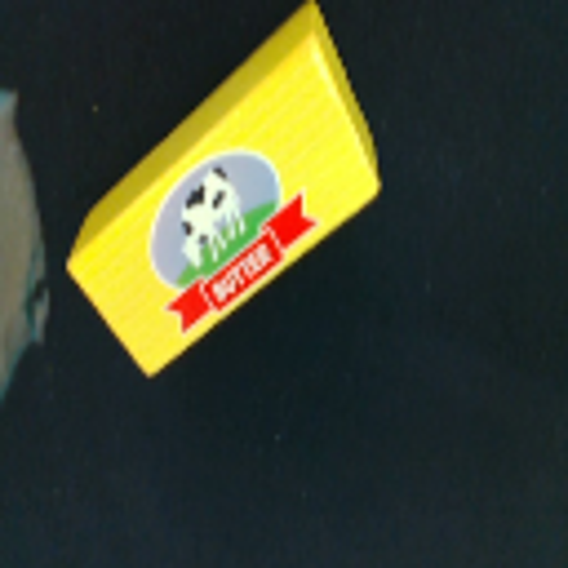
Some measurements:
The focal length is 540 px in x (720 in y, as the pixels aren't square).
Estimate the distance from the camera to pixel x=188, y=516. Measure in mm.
203 mm
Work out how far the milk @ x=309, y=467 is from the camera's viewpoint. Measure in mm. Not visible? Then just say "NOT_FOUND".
NOT_FOUND
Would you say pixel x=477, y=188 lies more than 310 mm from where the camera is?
No
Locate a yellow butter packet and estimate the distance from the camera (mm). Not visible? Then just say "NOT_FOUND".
x=228, y=193, 127 mm
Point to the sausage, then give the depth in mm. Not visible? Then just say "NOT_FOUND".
NOT_FOUND
